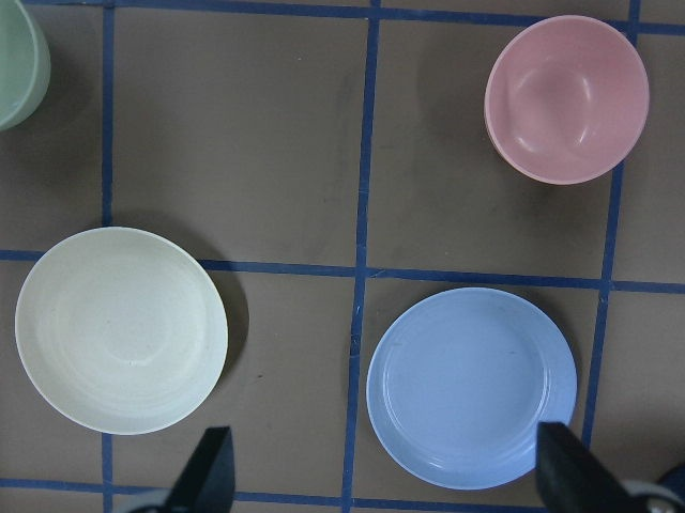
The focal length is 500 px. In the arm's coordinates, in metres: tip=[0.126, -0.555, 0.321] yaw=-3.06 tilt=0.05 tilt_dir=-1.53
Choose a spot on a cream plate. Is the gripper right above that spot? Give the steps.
Cream plate: at (122, 330)
Spot straight below the gripper: (359, 299)
Error right in the image ≈ -0.232 m
Error up in the image ≈ -0.024 m
Image right, in the arm's axes = (cos(yaw), sin(yaw)) = (cos(-3.06), sin(-3.06)) = (-0.997, -0.082)
Image up, in the arm's axes = (-sin(yaw), cos(yaw)) = (0.082, -0.997)
Move = error right × image right + error up × image up = -0.232 × (-0.997, -0.082) + (-0.024) × (0.082, -0.997) = (0.229, 0.043) m
Goal = tip + move = (0.126, -0.555) + (0.229, 0.043) = (0.355, -0.512) m
Distance to move = √(0.229² + 0.043²) = 0.233 m
Lined up (within 0.02 m)? 0.233 ≥ 0.02, so no
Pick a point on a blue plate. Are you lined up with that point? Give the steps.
Blue plate: at (470, 386)
Spot straight below the gripper: (359, 299)
Error right in the image ≈ 0.106 m
Error up in the image ≈ -0.090 m
Image right, in the arm's axes = (cos(yaw), sin(yaw)) = (cos(-3.06), sin(-3.06)) = (-0.997, -0.082)
Image up, in the arm's axes = (-sin(yaw), cos(yaw)) = (0.082, -0.997)
Move = error right × image right + error up × image up = 0.106 × (-0.997, -0.082) + (-0.090) × (0.082, -0.997) = (-0.113, 0.081) m
Goal = tip + move = (0.126, -0.555) + (-0.113, 0.081) = (0.013, -0.474) m
Distance to move = √((-0.113)² + 0.081²) = 0.139 m
Lined up (within 0.02 m)? 0.139 ≥ 0.02, so no
